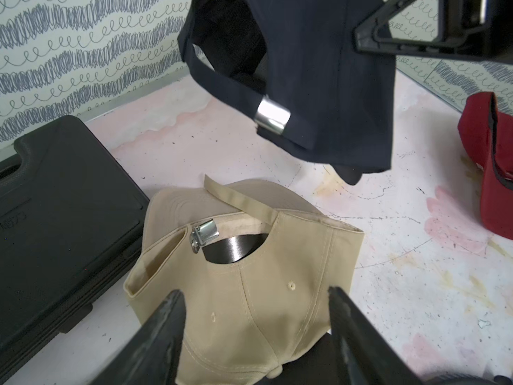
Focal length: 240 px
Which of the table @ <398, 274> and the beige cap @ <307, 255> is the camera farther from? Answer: Probably the table.
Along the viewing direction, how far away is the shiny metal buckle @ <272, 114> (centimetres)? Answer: Close to 15.6 centimetres.
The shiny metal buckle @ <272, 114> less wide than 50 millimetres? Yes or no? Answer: Yes
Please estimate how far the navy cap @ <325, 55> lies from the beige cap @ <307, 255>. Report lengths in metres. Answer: 0.179 metres or so.
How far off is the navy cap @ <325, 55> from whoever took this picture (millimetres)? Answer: Its depth is about 177 millimetres.
